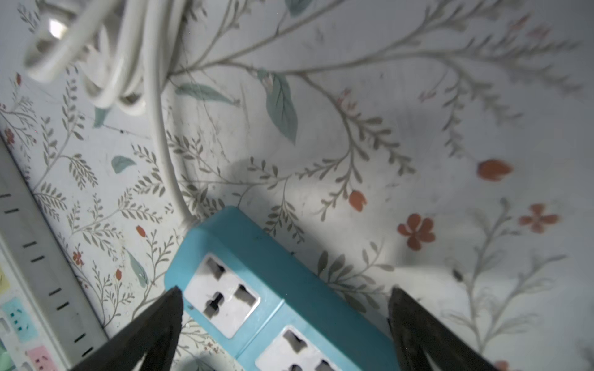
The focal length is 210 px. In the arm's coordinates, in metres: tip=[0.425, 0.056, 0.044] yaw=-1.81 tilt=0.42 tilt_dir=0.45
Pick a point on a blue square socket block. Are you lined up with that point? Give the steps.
Blue square socket block: at (298, 303)
Where the gripper would land: (285, 294)
Error right in the picture: about 0.005 m
Error up in the picture: about -0.004 m
Picture right, in the arm's axes = (cos(yaw), sin(yaw)) = (cos(-1.81), sin(-1.81)) = (-0.237, -0.972)
Picture up, in the arm's axes = (-sin(yaw), cos(yaw)) = (0.972, -0.237)
Move = error right * picture right + error up * picture up = 0.005 * (-0.237, -0.972) + (-0.004) * (0.972, -0.237) = (-0.005, -0.004) m
Target = tip + move = (0.425, 0.056) + (-0.005, -0.004) = (0.420, 0.052) m
Distance to move = sqrt((-0.005)^2 + (-0.004)^2) = 0.006 m
Lined up (within 0.02 m)? 0.006 < 0.02, so yes
